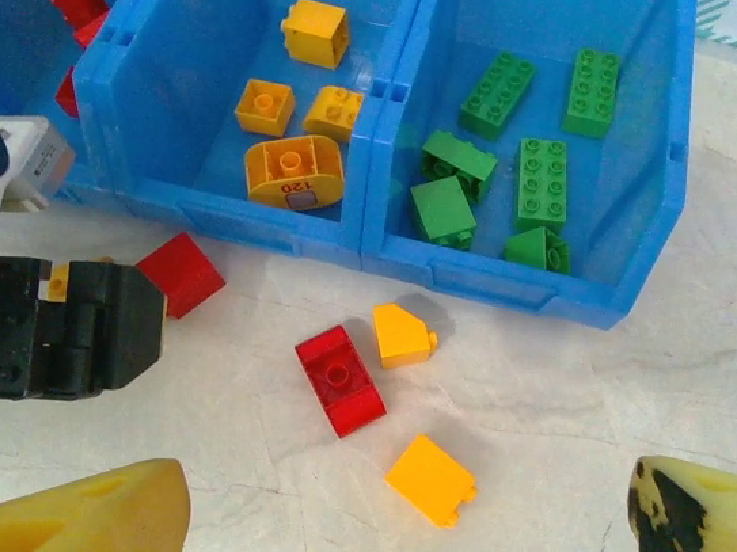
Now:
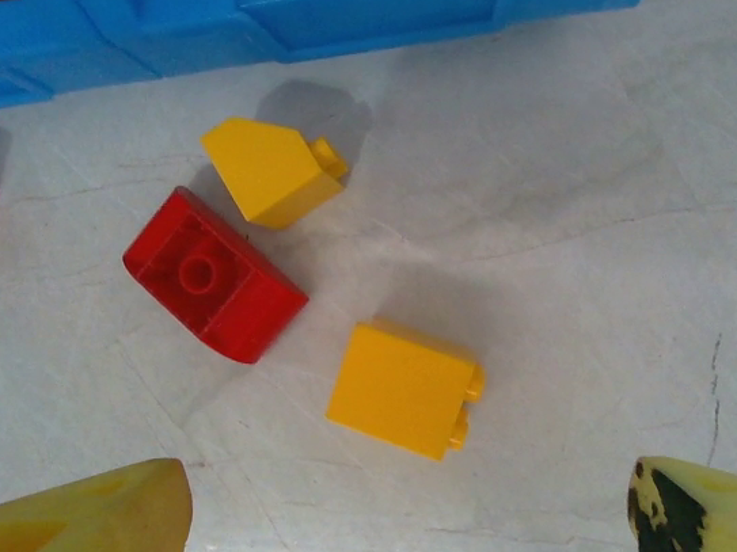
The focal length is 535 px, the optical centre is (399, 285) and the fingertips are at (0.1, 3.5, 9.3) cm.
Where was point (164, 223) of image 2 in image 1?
[329, 339]
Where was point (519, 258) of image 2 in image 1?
[511, 436]
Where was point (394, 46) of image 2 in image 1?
[483, 302]
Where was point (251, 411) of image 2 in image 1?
[322, 469]
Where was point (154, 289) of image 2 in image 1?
[310, 372]
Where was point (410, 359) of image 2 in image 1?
[443, 463]
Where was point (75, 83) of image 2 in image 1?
[317, 257]
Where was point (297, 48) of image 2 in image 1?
[437, 285]
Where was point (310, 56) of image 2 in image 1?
[441, 291]
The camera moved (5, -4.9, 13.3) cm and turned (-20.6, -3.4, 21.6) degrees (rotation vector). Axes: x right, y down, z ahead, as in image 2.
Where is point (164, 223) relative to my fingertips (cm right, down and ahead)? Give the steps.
In image 1: (329, 339)
Lens distortion: small
Corrected for the turn = (329, 339) rotated by (20.6, 3.4, -21.6) degrees = (348, 165)
Disparity in x = 348 - 164 = 184 px
Pixels from centre = 348 - 399 = -51 px
Depth = (focal length * move right - pixels from centre * move ahead) / disparity = (535 * 5 - (-51) * 13.3) / 184 = (2675 - (-678.3)) / 184 = 3353.3 / 184 = 18.2 cm
Right of the camera = (x - centre x) * depth / focal length = (164 - 399) * 18.2 / 535 = -8.0 cm
Down from the camera = (y - centre y) * depth / focal length = (223 - 285) * 18.2 / 535 = -2.1 cm
From the fingertips = (right, down, depth) - fingertips = (-8.0, -2.1, 18.2) - (0.1, 3.5, 9.3) = (-8.1, -5.6, 8.9) cm
Between the fingers? no
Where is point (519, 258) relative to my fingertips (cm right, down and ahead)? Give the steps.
In image 1: (511, 436)
Lens distortion: small
Corrected for the turn = (511, 436) rotated by (20.6, 3.4, -21.6) degrees = (553, 188)
Disparity in y = 188 - 258 = -70 px
Pixels from centre = 188 - 285 = -97 px
Depth = (focal length * move down - pixels from centre * move ahead) / disparity = (535 * (-4.9) - (-97) * 13.3) / (-70) = (-2621.5 - (-1290.1)) / (-70) = -1331.4 / (-70) = 19.0 cm
Right of the camera = (x - centre x) * depth / focal length = (519 - 399) * 19.0 / 535 = 4.3 cm
Down from the camera = (y - centre y) * depth / focal length = (258 - 285) * 19.0 / 535 = -1.0 cm
From the fingertips = (right, down, depth) - fingertips = (4.3, -1.0, 19.0) - (0.1, 3.5, 9.3) = (4.2, -4.5, 9.7) cm
Between the fingers? no
